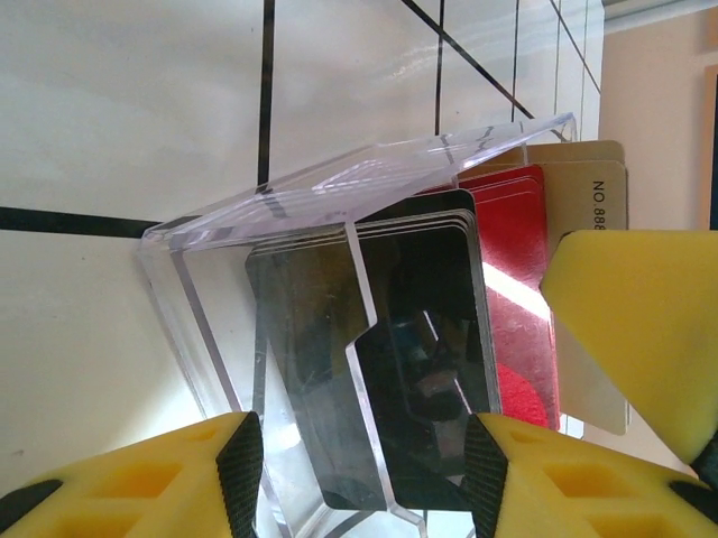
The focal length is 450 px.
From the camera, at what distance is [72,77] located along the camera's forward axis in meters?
0.084

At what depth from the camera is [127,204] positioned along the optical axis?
94 mm

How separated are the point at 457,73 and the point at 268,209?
0.478 feet

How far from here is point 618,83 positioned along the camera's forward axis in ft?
1.822

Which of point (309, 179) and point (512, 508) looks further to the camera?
point (309, 179)

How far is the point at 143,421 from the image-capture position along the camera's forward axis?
9.8cm

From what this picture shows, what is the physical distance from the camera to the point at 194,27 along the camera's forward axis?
104mm

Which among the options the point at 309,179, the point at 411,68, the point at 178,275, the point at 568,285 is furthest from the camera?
the point at 411,68

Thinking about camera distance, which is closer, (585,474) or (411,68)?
(585,474)

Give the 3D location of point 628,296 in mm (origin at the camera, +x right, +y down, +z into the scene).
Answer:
(44, 4, 71)

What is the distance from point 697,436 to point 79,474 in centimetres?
8.9

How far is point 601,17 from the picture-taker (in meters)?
0.505

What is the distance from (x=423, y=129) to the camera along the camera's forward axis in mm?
191

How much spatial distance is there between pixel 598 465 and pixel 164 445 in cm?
7.1

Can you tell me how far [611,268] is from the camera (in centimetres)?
7.5

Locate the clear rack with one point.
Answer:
[337, 185]

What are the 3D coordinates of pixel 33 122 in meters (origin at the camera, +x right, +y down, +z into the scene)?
(-0.059, -0.027, 0.080)

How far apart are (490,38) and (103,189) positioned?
0.231m
